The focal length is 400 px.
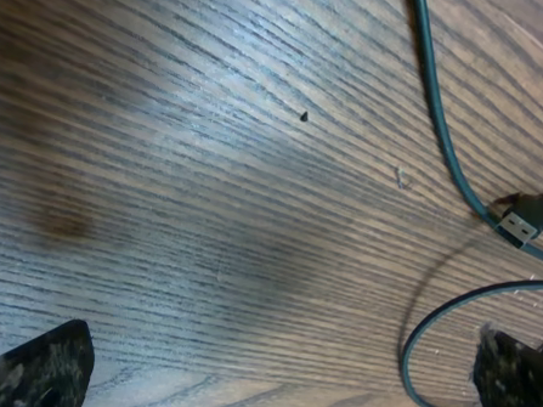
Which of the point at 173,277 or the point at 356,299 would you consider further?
the point at 356,299

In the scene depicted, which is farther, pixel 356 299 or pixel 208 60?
pixel 356 299

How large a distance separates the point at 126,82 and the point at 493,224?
0.502 feet

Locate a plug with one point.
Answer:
[519,221]

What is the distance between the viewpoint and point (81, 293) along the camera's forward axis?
0.123 meters

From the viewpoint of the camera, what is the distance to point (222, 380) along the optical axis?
0.151 metres

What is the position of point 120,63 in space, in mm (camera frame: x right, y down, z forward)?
(-40, -37, 106)

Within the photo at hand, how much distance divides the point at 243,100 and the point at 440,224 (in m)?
0.096

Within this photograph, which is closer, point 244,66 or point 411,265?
point 244,66

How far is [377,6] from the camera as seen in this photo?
4.77 inches

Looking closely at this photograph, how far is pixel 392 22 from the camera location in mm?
124

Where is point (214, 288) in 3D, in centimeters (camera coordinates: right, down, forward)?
(-2.0, 2.9, 13.7)

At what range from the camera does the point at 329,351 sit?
164 millimetres

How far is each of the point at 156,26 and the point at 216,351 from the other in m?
0.110

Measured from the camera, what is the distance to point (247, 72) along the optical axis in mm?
116

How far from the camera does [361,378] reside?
0.175m

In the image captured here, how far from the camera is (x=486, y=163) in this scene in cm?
15.6

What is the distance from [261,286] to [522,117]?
124mm
